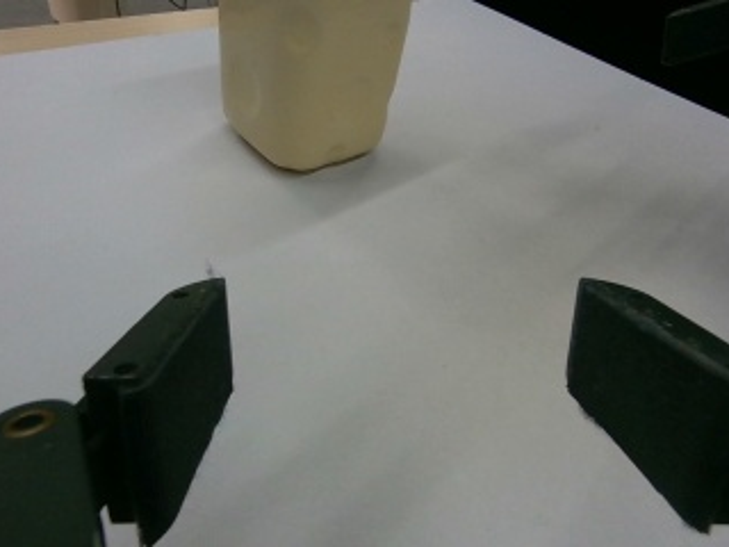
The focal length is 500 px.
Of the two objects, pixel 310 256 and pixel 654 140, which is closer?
pixel 310 256

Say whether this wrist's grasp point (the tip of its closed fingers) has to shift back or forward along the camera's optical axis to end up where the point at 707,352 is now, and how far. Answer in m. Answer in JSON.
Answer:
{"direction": "back", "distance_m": 0.041}

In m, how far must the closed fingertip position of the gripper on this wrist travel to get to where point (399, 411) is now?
0.096

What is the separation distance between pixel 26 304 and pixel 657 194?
387 mm

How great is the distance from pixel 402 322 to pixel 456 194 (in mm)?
116

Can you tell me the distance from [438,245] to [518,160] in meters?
0.125

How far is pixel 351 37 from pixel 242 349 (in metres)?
0.158

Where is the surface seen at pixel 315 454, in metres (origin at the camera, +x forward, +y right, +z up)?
(0.178, -0.018, -0.065)

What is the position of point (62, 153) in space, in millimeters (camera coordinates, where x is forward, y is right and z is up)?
(273, -169, 67)

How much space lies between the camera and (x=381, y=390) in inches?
7.95

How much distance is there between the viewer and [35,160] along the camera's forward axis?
26.5cm

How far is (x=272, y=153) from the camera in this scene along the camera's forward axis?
0.283 metres

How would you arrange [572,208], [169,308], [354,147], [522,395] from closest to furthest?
[169,308]
[522,395]
[354,147]
[572,208]

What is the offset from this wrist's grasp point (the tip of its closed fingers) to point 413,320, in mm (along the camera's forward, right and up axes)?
(118, 14, -14)

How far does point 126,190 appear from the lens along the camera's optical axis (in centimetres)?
26.1

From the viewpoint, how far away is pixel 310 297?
0.231 m

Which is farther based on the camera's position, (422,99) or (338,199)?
(422,99)

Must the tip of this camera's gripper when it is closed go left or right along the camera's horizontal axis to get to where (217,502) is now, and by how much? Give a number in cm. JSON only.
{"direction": "left", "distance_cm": 5.7}

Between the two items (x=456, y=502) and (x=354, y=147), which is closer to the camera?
(x=456, y=502)

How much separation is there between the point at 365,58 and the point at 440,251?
4.30 inches

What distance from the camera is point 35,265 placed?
21.6 cm

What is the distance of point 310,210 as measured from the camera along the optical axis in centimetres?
27.6

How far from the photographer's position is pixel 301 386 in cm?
19.7

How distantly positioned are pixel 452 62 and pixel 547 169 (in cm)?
17.6

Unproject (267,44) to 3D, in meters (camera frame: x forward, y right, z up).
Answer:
(0.242, -0.048, 0.112)

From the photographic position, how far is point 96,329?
199 mm

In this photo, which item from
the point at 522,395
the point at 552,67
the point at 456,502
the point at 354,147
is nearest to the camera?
the point at 456,502
